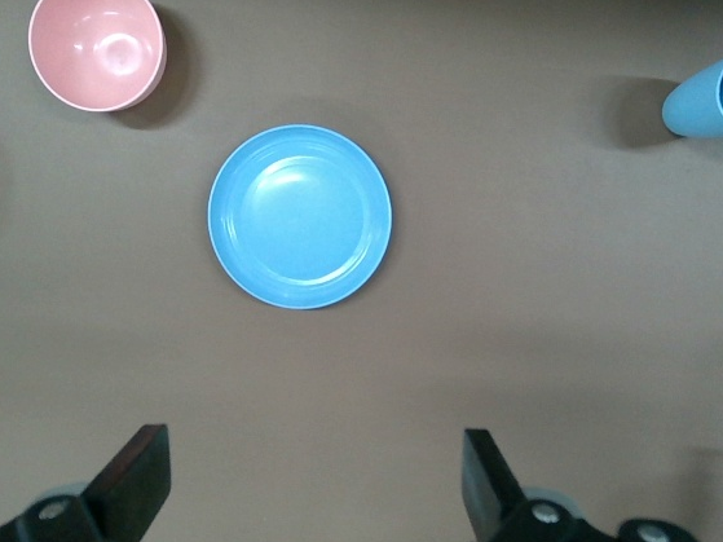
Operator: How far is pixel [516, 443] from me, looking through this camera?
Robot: Around 59.7 cm.
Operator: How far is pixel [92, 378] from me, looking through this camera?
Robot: Around 58.7 cm.
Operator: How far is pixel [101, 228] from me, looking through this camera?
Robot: Around 56.4 cm.
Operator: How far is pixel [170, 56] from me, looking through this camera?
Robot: Around 54.1 cm.
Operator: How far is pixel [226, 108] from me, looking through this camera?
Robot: Around 54.8 cm.
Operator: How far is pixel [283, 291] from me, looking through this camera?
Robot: Around 56.1 cm.
